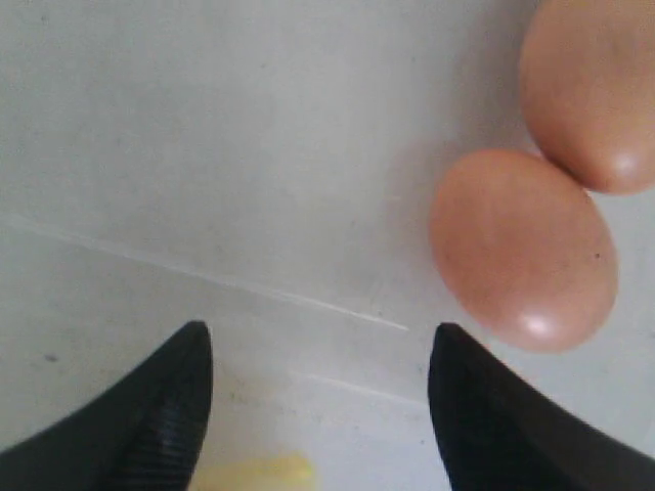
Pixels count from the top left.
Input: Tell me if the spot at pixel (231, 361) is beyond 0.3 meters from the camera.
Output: nope
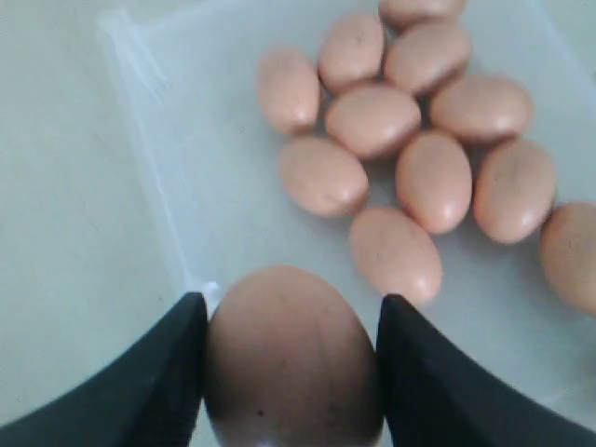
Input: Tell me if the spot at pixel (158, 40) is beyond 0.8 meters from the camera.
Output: nope
